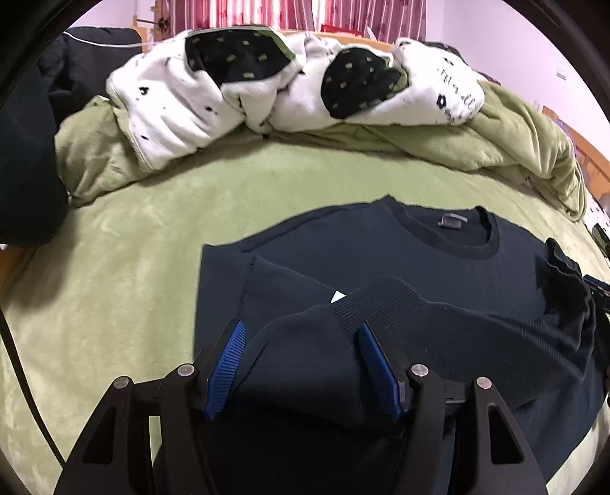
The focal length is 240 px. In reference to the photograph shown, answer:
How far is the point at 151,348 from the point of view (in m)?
0.140

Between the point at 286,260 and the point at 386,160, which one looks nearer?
the point at 286,260

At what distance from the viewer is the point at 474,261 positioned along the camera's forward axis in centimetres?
20.1

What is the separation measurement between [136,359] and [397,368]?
6.78 inches

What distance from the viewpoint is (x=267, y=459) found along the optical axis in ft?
0.304

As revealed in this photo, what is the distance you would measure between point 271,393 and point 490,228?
31.9cm

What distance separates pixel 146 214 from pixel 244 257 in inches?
7.08

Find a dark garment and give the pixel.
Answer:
[23,160]

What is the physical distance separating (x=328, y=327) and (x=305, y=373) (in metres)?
0.027

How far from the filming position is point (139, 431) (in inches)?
1.90

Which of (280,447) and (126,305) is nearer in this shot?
(280,447)

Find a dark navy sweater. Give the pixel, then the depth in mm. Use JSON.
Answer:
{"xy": [381, 244], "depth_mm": 205}

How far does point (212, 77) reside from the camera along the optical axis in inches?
8.68

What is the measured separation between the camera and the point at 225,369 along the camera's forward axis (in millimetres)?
86

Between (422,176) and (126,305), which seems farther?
(422,176)

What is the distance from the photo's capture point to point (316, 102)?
295 mm

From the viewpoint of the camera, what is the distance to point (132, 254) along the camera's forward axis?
0.199 metres

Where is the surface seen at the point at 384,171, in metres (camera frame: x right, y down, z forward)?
(0.127, -0.143, 0.321)

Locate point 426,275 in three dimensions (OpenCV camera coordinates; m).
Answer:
(0.110, 0.010, 0.185)
